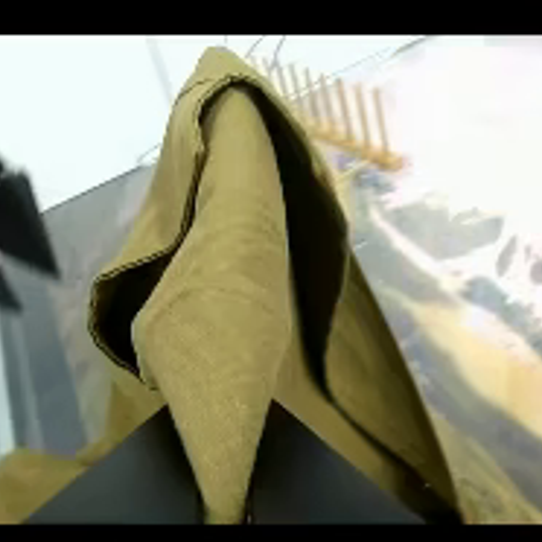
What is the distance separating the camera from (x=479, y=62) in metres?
1.119

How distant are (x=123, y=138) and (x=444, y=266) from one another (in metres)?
0.614

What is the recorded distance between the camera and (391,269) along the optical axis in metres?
0.725

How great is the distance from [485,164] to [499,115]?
0.134 m

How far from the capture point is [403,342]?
622 millimetres

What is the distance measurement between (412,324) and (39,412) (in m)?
0.384

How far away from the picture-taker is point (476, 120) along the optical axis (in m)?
0.953

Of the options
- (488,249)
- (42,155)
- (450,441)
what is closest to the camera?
(450,441)

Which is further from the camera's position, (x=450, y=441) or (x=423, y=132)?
(x=423, y=132)

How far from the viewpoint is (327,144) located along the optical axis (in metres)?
1.021

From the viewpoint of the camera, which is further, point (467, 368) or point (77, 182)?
point (77, 182)

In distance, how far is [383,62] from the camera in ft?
4.084

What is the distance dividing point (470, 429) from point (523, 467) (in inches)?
1.91

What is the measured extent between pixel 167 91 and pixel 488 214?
22.73 inches

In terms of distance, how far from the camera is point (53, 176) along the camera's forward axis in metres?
1.071

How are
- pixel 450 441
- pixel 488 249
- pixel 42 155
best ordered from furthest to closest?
pixel 42 155 → pixel 488 249 → pixel 450 441

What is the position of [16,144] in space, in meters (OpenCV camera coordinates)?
(-0.395, -0.197, 1.025)

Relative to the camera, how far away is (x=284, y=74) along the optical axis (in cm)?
119.3

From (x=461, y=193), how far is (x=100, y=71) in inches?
22.84

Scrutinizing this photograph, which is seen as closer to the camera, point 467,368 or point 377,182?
point 467,368

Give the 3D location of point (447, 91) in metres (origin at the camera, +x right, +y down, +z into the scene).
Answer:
(0.266, -0.271, 1.061)

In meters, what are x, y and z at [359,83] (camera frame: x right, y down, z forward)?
(0.151, -0.322, 1.190)

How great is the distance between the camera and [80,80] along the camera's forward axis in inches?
40.57
